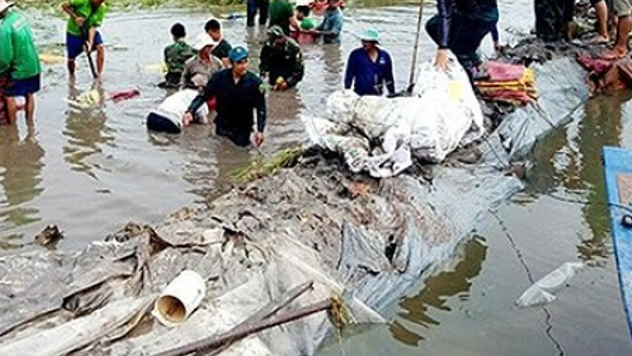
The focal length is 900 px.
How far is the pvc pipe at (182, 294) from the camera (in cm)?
379.1
